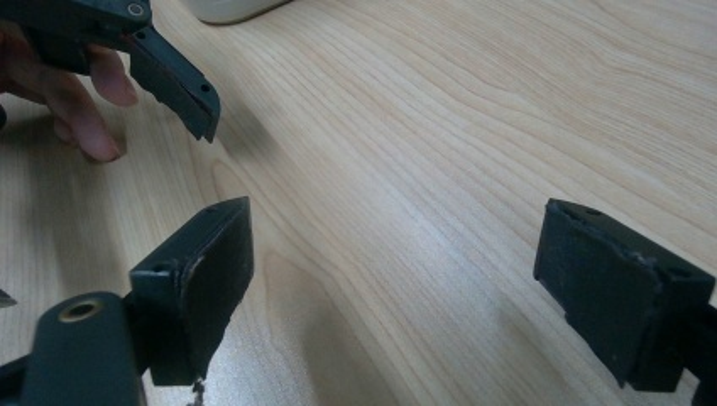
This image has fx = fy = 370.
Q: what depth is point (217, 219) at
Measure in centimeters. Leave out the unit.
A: 8.0
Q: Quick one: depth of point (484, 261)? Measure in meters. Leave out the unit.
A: 0.122
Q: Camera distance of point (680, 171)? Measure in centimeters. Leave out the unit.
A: 13.4
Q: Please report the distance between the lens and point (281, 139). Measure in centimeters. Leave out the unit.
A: 17.0
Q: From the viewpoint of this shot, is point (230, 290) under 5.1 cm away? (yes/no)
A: No
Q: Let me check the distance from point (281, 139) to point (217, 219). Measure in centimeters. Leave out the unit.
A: 9.6
